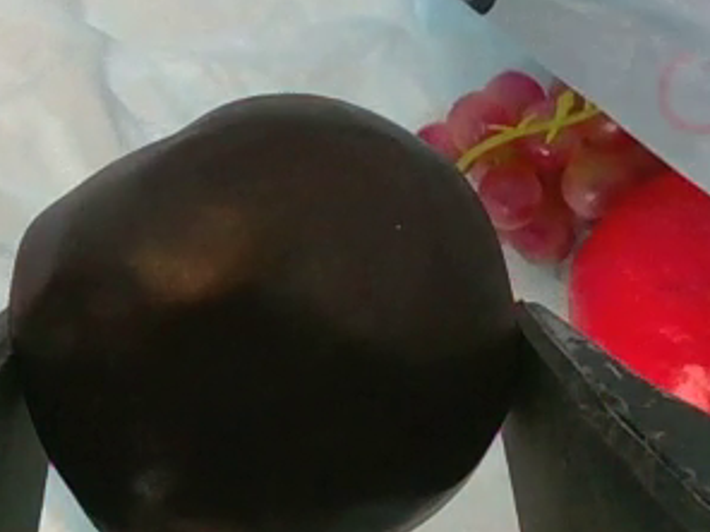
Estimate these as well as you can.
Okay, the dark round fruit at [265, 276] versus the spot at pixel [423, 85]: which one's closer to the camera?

The dark round fruit at [265, 276].

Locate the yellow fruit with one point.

I can't find the yellow fruit in this picture.

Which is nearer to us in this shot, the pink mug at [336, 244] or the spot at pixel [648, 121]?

I can't answer that: there isn't a pink mug in the photo.

